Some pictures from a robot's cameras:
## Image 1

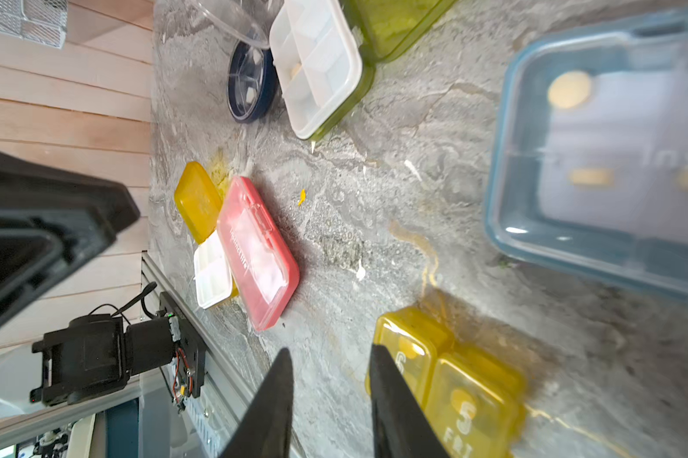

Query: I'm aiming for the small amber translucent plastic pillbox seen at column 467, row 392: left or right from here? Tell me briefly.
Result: I'm going with right.
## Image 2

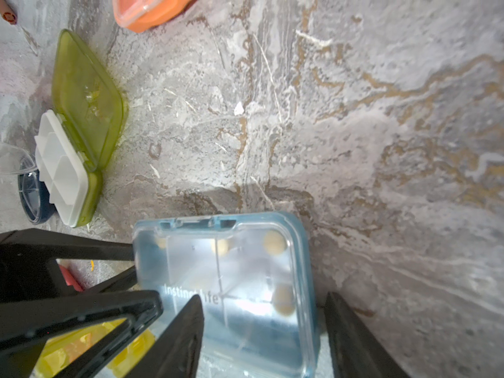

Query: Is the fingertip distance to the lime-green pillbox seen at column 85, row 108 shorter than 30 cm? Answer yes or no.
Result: yes
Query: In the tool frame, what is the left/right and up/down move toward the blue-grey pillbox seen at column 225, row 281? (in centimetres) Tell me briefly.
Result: The offset is 2.1 cm left and 0.5 cm up.
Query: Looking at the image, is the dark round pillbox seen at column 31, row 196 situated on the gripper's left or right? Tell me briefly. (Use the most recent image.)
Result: Hmm, left.
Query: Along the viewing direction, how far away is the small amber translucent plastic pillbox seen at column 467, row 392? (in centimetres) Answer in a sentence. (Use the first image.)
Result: The camera is 10.8 cm from the small amber translucent plastic pillbox seen at column 467, row 392.
